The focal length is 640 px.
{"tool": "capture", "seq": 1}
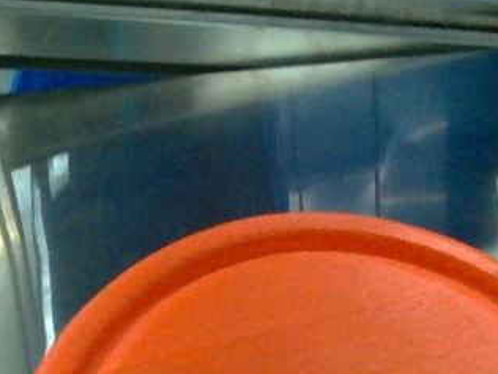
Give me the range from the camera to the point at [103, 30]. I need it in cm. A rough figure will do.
58 cm
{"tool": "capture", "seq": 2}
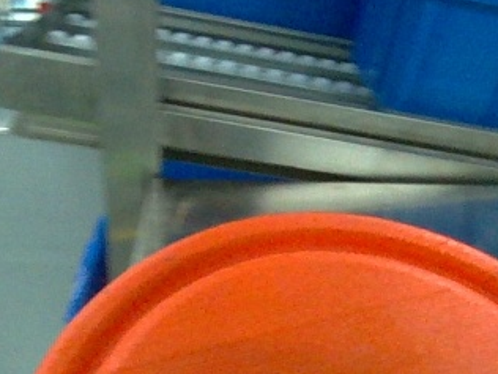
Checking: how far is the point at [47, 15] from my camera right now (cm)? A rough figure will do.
93 cm
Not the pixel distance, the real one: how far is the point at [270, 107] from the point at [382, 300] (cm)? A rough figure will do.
69 cm
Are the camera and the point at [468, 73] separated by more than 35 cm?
Yep
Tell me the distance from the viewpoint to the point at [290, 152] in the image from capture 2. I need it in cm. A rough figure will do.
74 cm
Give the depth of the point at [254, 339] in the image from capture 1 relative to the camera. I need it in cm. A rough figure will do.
8 cm
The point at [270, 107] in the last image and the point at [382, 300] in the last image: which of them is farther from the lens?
The point at [270, 107] in the last image
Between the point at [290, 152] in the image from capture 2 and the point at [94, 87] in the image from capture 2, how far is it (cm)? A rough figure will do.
23 cm
